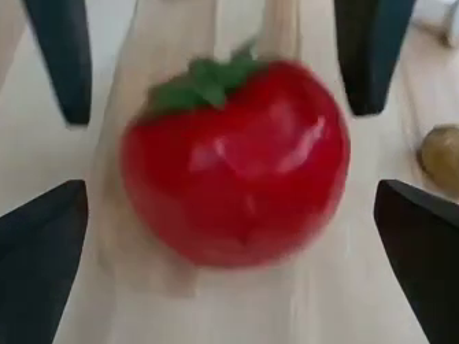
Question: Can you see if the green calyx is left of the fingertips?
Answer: Yes.

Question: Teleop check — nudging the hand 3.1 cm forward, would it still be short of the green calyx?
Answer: No.

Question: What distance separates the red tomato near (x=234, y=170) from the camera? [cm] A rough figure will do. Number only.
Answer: 11

